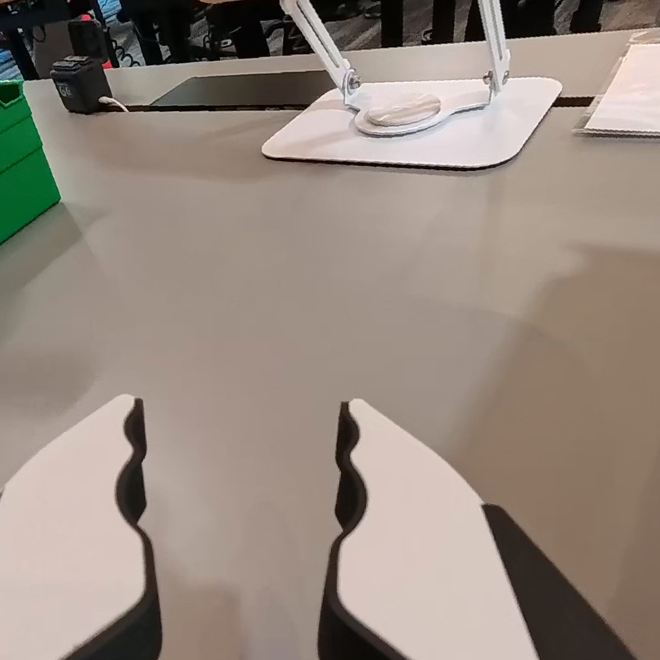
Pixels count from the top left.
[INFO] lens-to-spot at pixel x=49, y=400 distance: 0.280 m
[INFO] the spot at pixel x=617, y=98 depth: 0.488 m
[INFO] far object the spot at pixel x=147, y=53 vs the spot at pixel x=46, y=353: the spot at pixel x=147, y=53
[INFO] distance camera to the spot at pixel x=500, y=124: 0.480 m
